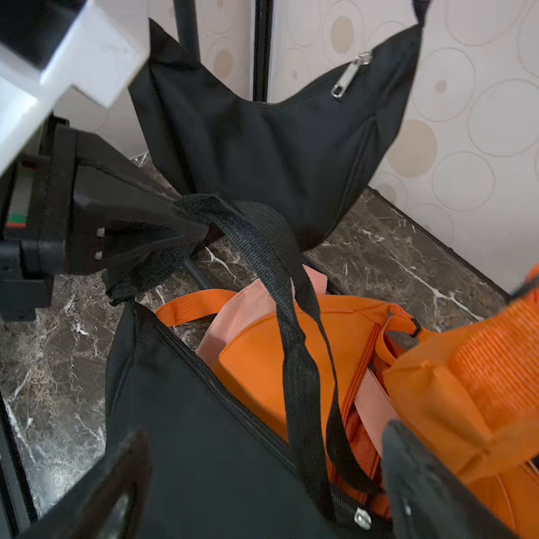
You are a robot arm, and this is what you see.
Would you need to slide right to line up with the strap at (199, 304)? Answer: no
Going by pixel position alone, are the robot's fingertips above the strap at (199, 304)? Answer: No.
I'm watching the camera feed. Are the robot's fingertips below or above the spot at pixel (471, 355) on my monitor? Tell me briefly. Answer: In the 2D image, the robot's fingertips are below the spot at pixel (471, 355).
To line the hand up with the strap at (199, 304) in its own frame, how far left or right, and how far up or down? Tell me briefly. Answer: The gripper should go 4.0 inches left and 6.4 inches down.
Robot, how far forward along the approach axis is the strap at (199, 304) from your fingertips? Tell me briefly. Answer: Roughly 12.6 inches.
